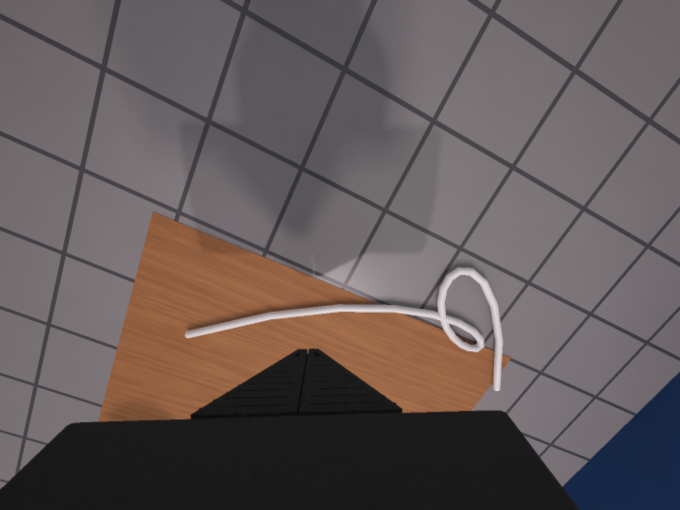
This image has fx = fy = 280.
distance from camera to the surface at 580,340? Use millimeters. 197 mm.
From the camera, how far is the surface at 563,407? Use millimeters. 216 mm.
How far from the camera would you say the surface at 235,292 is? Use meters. 0.178 m.
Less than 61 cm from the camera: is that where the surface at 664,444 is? Yes.
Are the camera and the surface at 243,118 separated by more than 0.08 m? Yes.
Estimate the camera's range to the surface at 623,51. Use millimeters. 144 mm.
